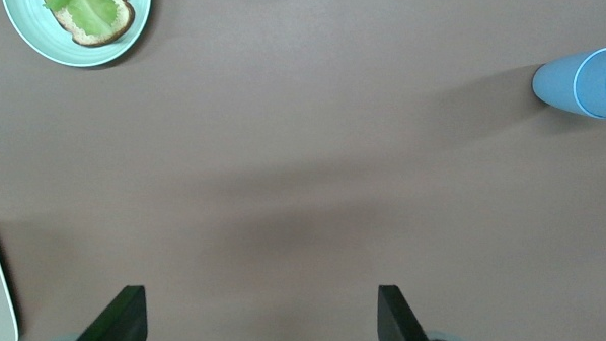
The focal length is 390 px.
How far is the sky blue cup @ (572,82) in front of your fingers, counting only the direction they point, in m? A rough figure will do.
Approx. 0.27 m
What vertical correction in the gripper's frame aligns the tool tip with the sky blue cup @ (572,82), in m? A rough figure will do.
0.11 m up
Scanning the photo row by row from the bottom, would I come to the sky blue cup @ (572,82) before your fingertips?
No
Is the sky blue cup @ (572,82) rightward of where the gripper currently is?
Yes
